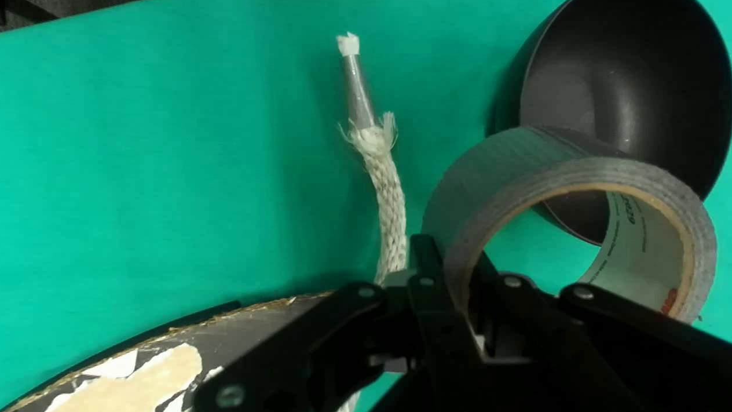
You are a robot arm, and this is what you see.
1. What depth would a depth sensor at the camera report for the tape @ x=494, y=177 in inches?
approx. 5.3in
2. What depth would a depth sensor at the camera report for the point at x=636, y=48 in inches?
approx. 12.6in
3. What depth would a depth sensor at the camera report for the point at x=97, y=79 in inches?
approx. 10.6in
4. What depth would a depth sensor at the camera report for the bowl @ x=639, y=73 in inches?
approx. 13.0in
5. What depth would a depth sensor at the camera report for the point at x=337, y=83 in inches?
approx. 11.8in
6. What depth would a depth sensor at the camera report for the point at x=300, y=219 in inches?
approx. 12.0in
